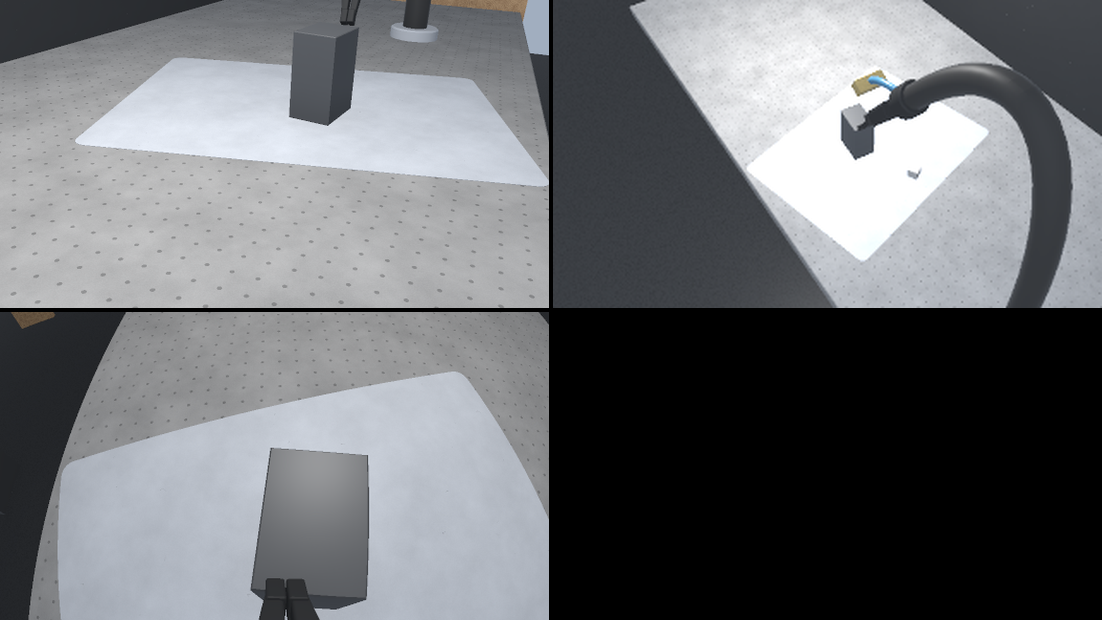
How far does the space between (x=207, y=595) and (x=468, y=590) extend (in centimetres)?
20.0

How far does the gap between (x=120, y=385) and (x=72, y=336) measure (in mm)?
2087

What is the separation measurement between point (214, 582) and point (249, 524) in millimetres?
51

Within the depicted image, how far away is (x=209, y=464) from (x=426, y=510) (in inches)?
7.27

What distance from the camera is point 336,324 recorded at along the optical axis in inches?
13.75

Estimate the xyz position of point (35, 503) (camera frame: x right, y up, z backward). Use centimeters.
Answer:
(-111.4, -17.3, -115.9)

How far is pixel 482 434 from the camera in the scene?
0.264m

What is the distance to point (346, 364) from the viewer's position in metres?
0.314

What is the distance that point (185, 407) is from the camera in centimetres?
29.7

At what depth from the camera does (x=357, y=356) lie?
0.320 meters

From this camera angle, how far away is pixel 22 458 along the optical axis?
4.229 feet

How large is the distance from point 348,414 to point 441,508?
0.118 m

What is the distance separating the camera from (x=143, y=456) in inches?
10.70

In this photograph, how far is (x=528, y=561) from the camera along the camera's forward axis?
202 millimetres

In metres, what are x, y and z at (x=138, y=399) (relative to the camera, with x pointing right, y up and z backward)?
(-0.144, 0.070, -0.307)

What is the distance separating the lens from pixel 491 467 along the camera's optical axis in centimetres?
24.7

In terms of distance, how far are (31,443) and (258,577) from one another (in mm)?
1787

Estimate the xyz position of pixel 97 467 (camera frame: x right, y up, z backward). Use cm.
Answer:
(-17.1, -0.1, -27.0)
